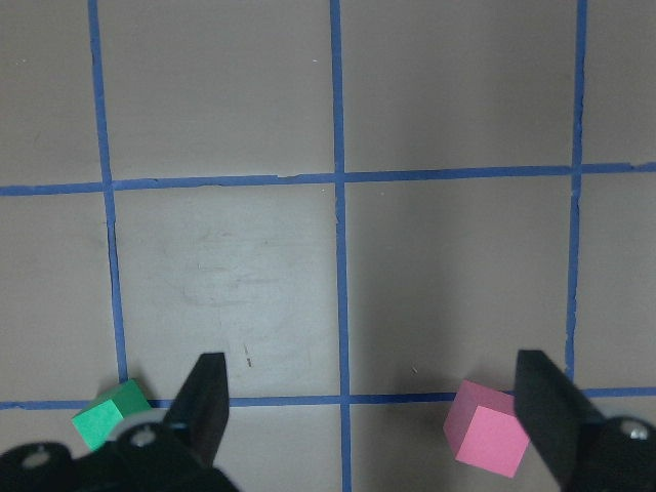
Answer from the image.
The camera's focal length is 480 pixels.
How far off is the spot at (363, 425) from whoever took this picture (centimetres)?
51.6 centimetres, roughly.
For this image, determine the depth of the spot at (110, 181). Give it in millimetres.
Close to 487 millimetres.
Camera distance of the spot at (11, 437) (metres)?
I'd say 0.524 metres.
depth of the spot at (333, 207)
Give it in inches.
19.2 inches from the camera.
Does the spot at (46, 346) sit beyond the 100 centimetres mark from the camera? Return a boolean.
False
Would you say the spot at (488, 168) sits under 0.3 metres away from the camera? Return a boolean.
False
